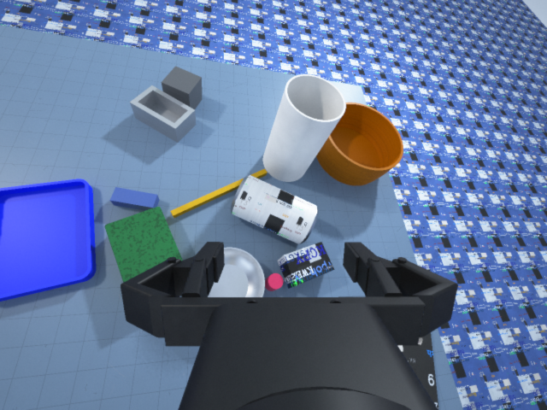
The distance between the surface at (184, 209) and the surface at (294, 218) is 16.7 cm.
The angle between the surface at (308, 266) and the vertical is 90°.
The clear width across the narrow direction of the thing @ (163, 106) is 3.7 cm.
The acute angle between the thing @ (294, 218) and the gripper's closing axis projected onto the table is 21°.
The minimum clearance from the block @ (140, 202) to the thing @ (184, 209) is 2.3 cm.
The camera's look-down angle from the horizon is 61°.
